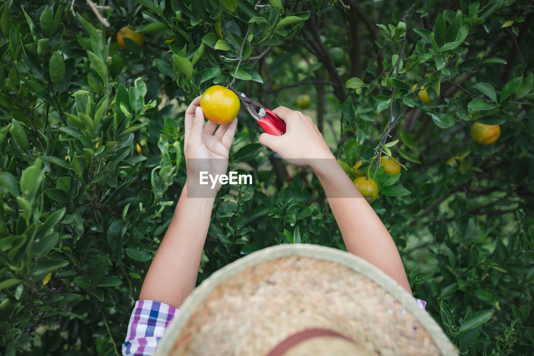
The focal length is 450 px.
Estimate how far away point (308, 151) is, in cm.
73.2
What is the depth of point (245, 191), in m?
0.82
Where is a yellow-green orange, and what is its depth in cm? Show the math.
Pixel: (219, 104)
Edge pixels: (204, 92), (235, 117)
Size in pixels = sqrt((235 - 204)^2 + (117 - 92)^2) = 40 px
Actual size: about 6.4 cm
Distance = focal length * actual size / size in pixels = 450 * 6.4 / 40 = 72.0 cm
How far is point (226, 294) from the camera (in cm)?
56.0
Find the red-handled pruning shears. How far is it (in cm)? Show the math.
Pixel: (262, 115)
Edge pixels: (230, 86), (284, 133)
Size in pixels = sqrt((284 - 230)^2 + (133 - 86)^2) = 72 px
Actual size: about 12.6 cm
Distance = focal length * actual size / size in pixels = 450 * 12.6 / 72 = 78.8 cm
